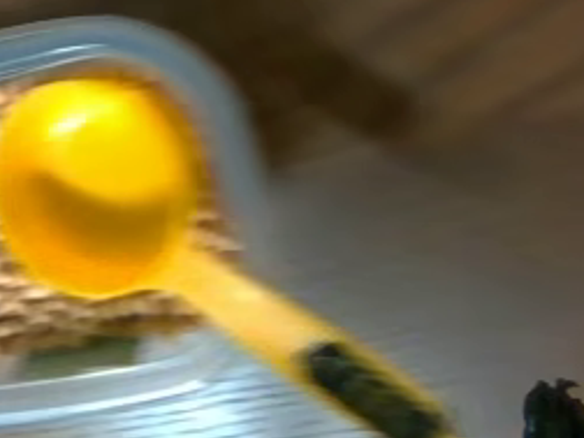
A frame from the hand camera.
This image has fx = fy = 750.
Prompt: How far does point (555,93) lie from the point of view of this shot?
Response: roughly 27.1 centimeters

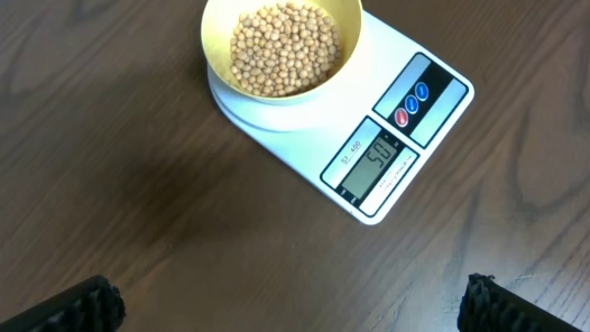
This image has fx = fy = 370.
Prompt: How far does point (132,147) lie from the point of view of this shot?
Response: roughly 34.6 centimeters

